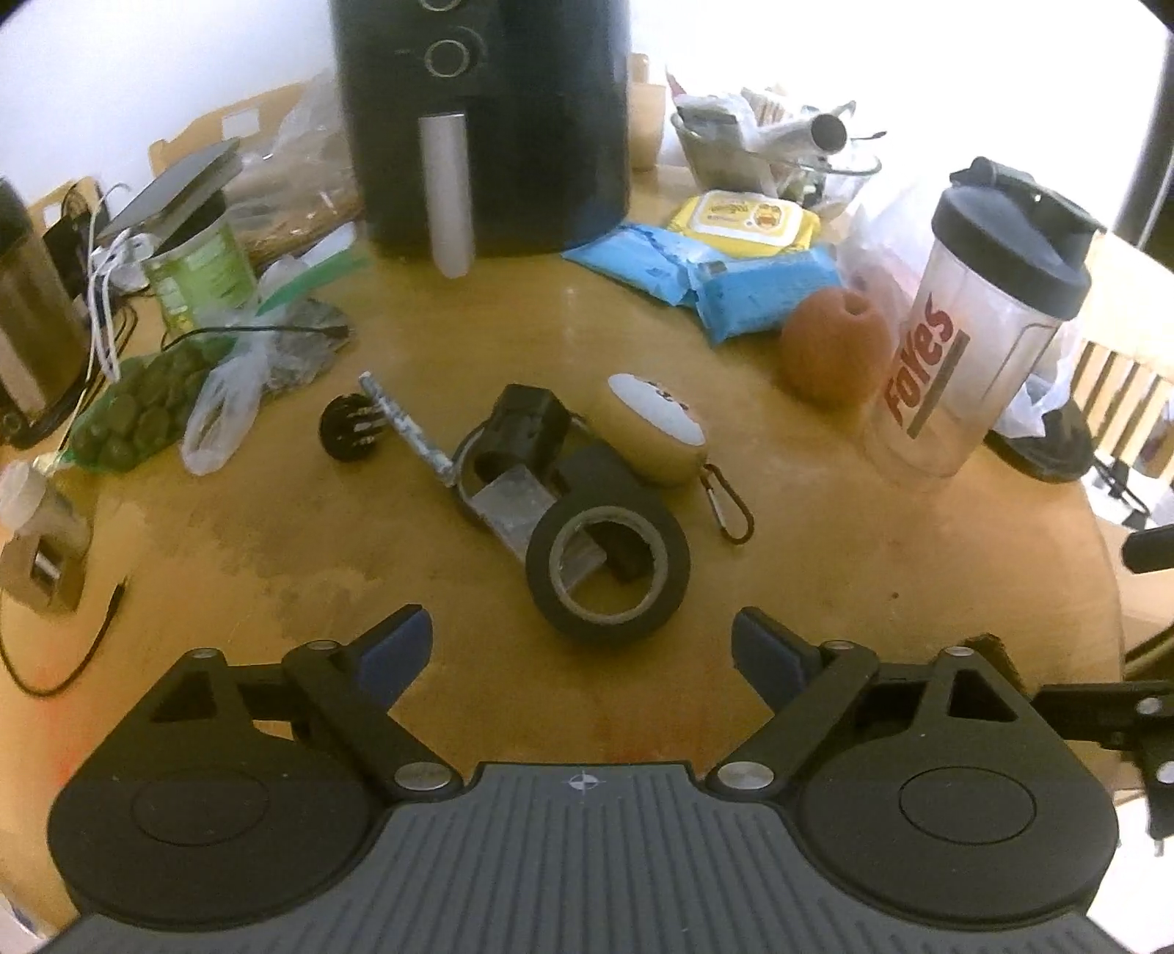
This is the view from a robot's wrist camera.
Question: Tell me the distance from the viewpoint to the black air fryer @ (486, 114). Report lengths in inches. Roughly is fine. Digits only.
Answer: 13

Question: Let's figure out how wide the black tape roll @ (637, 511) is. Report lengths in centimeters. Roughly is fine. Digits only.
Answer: 7

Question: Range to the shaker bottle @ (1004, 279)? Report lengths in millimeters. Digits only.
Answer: 172

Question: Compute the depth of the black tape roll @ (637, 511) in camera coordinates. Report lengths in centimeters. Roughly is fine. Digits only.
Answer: 24

